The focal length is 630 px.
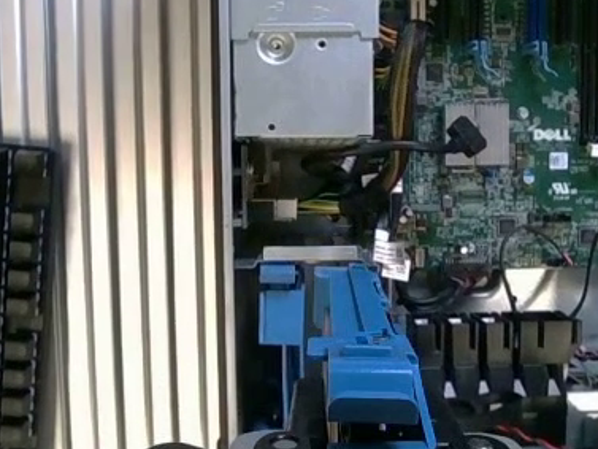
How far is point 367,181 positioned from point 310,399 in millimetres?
262

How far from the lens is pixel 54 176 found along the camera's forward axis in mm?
446

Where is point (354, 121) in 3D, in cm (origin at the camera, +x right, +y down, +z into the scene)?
(2.5, -4.7, 28.3)

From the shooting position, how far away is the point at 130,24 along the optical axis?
0.446 meters

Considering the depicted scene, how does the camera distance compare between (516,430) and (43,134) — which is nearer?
(516,430)

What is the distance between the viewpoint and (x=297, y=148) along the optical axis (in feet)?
1.225

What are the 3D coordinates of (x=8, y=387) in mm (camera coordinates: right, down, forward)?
(-199, 112, 432)

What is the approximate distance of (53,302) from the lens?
46.4 centimetres

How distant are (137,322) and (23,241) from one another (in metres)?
0.099

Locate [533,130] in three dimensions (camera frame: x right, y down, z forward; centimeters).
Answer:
(16.5, -6.6, 43.2)

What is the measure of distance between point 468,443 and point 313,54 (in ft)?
0.681

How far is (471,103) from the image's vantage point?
42.6cm

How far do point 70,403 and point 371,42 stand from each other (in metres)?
0.354

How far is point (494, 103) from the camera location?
42.3 centimetres

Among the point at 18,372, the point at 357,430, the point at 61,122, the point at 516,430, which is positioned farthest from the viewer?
the point at 61,122

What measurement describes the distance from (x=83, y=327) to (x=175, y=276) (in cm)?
7.9

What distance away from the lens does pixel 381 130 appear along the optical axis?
39.1 centimetres

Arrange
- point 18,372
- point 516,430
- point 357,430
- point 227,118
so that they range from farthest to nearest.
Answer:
1. point 18,372
2. point 516,430
3. point 227,118
4. point 357,430

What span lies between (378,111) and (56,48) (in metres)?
0.236

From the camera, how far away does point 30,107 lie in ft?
1.480

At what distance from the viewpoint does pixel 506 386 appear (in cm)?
36.3

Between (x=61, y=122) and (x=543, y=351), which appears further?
(x=61, y=122)

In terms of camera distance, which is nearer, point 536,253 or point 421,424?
point 421,424
